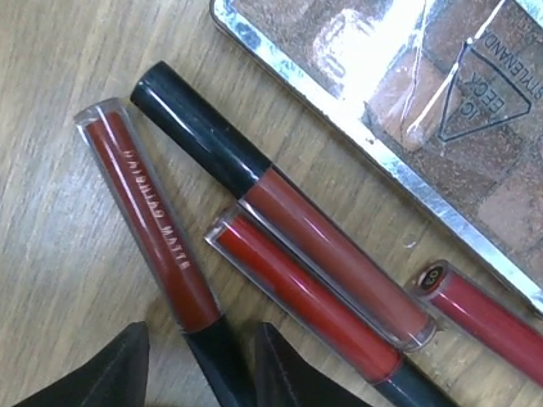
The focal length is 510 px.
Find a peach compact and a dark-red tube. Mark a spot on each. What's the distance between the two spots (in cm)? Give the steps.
Peach compact: pixel (438, 59), depth ≈ 12.2 cm
Dark-red tube: pixel (440, 284), depth ≈ 13.8 cm
Gap across the image ≈ 5.6 cm
Depth gap = 13.8 - 12.2 = 1.6 cm
Distance = √(gap across the image² + depth gap²) = √(5.6² + 1.6²) = 5.8 cm
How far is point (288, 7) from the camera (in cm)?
12.0
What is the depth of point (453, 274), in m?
0.14
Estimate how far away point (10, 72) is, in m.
0.14
